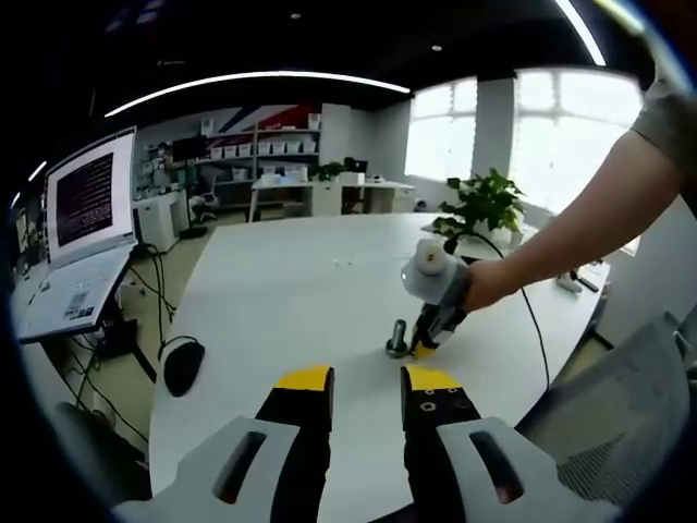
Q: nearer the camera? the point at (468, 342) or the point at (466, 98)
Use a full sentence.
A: For the point at (468, 342) versus the point at (466, 98), closer to the camera is the point at (468, 342).
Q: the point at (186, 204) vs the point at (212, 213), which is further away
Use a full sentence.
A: Comparing the point at (212, 213) and the point at (186, 204), the more distant object is the point at (212, 213).
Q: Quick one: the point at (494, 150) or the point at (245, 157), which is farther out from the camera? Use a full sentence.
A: In terms of distance to the camera, between the point at (245, 157) and the point at (494, 150) the larger belongs to the point at (245, 157).
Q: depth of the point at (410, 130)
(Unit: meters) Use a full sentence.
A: The point at (410, 130) lies at roughly 3.96 metres from the camera.
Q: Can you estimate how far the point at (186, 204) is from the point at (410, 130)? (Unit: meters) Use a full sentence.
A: The 3D distance between the point at (410, 130) and the point at (186, 204) comes to 4.30 metres.
